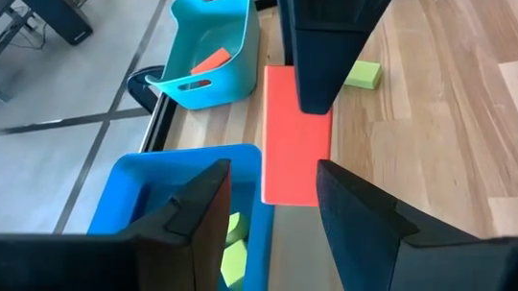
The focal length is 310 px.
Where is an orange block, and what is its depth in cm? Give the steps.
Location: (296, 131)
Endpoints: (264, 135), (330, 137)
Size in the image = sqrt((330 - 264)^2 + (137 - 135)^2) = 66 px
True size: about 2.8 cm
Distance from the camera = focal length * true size / size in the image = 310 * 2.8 / 66 = 13.2 cm
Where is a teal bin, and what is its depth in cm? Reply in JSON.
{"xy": [213, 11], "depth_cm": 53.3}
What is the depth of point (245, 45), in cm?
39.1
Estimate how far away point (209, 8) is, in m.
0.529
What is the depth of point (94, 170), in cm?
182.2
